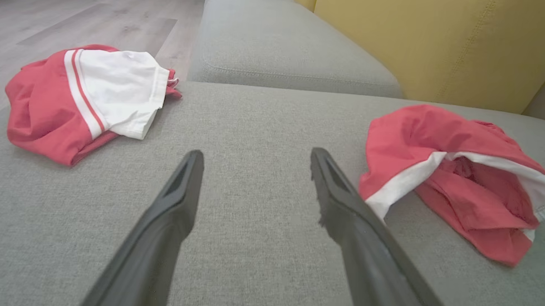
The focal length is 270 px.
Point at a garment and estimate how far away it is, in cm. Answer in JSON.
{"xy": [86, 94], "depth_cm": 30.4}
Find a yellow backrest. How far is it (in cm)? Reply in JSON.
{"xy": [464, 14], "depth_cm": 59.8}
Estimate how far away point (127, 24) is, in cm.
195.4
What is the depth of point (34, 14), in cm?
189.4
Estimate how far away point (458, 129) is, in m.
0.244
